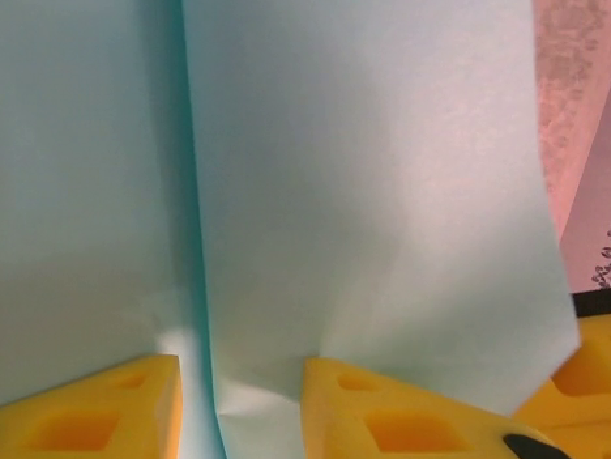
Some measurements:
Question: For the gripper to line up with the paper at 350,136, what vertical move in the tool frame is needed?
1. 4.3 cm up
2. 4.3 cm down
Answer: 1.

Question: How far across, left or right, is the paper at 350,136 from the jaws? Use cm.
Answer: 1.8 cm to the right

Question: depth of the paper at 350,136
1. 38.3 cm
2. 4.0 cm
3. 18.0 cm
4. 8.5 cm
Answer: 4.

